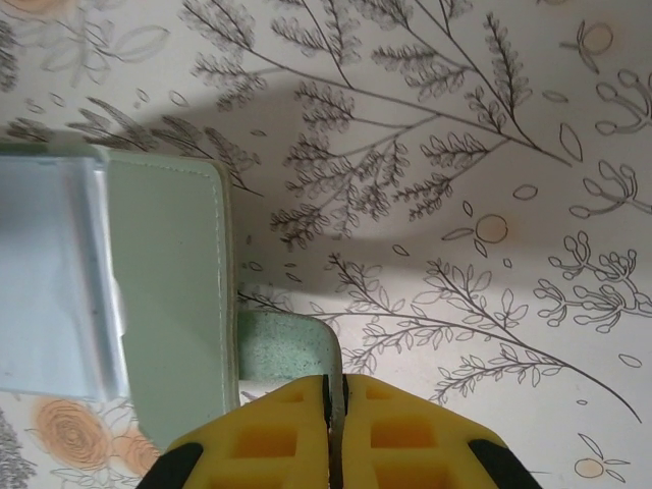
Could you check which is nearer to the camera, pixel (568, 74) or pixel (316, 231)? That would be pixel (568, 74).
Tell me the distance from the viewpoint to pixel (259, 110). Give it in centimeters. Roughly 12.4 centimetres from the viewpoint.
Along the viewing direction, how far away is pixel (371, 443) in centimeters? Around 6.6 centimetres.
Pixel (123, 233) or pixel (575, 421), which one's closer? It's pixel (123, 233).
